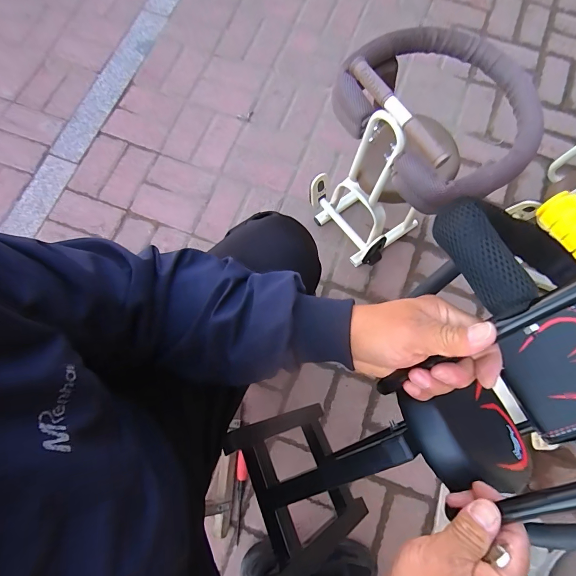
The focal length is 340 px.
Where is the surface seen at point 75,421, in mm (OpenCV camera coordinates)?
(-136, 86, 219)

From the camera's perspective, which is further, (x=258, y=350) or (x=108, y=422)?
(x=258, y=350)

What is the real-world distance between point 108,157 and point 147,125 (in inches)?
5.94

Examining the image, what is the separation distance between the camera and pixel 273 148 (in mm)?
1011

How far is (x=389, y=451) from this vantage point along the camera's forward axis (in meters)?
0.349

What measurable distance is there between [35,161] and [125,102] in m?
0.314

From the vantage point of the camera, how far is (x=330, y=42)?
1.052m

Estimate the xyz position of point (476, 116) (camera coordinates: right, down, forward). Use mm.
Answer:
(578, -525, 1049)

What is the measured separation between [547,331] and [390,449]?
25.9cm

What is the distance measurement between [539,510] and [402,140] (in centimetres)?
46.4

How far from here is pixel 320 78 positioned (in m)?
1.033

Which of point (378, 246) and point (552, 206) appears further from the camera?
point (378, 246)

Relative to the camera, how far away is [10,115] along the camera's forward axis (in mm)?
1035

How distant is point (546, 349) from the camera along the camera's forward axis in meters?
0.430

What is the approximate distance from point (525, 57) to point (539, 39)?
0.077 m

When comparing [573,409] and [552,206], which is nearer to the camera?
[552,206]

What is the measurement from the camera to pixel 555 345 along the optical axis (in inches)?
16.71

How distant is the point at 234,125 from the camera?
1.027 metres

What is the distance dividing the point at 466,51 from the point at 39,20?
1.330m

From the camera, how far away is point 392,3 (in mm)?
1074

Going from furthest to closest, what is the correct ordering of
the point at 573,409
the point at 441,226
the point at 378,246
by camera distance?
1. the point at 378,246
2. the point at 573,409
3. the point at 441,226

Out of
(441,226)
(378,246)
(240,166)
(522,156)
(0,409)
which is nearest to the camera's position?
(0,409)

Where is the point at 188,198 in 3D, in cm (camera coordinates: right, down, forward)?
(-28.6, -25.7, 98.7)
